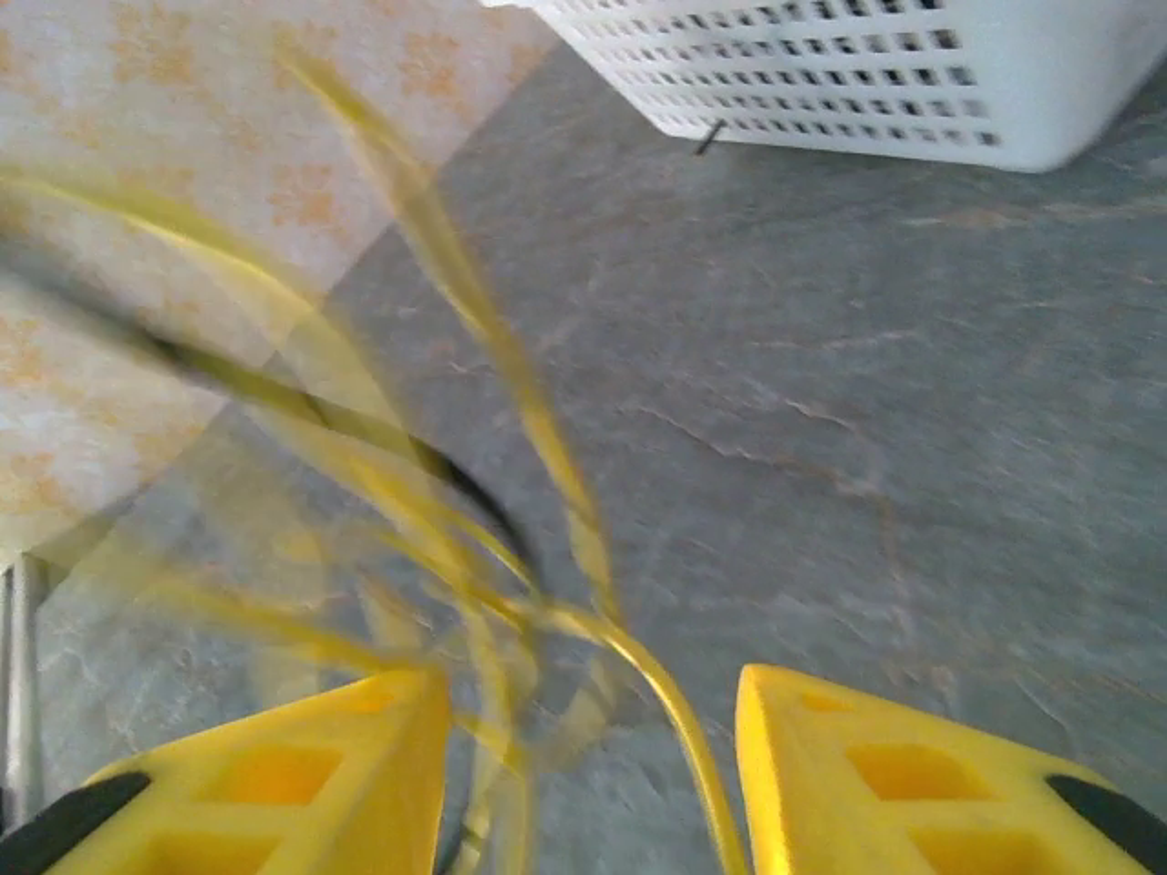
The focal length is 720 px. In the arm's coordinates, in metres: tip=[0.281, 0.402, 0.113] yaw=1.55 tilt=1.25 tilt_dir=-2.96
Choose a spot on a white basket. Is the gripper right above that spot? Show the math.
White basket: pixel (998, 82)
Going straight down, the gripper lands at: (818, 845)
Offset right in the picture ≈ 0.101 m
Offset up in the picture ≈ 0.159 m
Picture right, in the arm's axes = (cos(yaw), sin(yaw)) = (cos(1.55), sin(1.55)) = (0.021, 1.000)
Picture up, in the arm's axes = (-sin(yaw), cos(yaw)) = (-1.000, 0.021)
Move = offset right × picture right + offset up × picture up = 0.101 × (0.021, 1.000) + 0.159 × (-1.000, 0.021) = (-0.157, 0.104) m
Target = tip + move = (0.281, 0.402) + (-0.157, 0.104) = (0.124, 0.506) m
Length of the move = √((-0.157)² + 0.104²) = 0.188 m
Lined up (within 0.02 m)? 0.188 ≥ 0.02, so no
